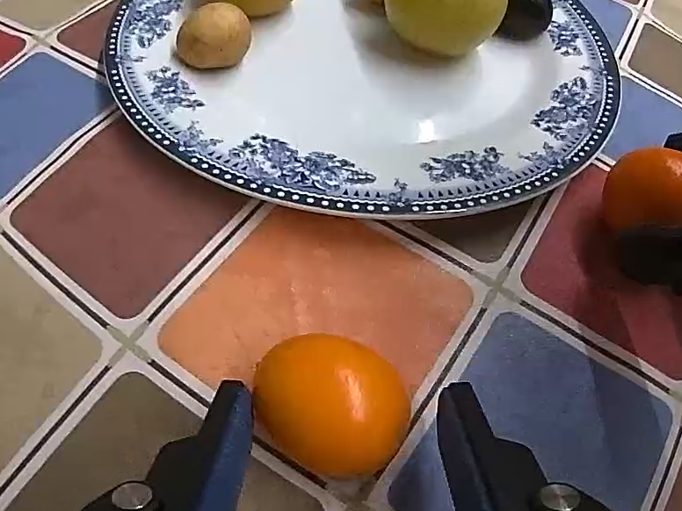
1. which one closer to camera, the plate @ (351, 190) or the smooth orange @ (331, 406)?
smooth orange
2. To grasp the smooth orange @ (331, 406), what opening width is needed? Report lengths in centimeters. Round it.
4
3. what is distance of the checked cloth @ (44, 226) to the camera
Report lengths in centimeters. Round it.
16
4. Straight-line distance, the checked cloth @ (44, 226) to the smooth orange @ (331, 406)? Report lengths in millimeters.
115
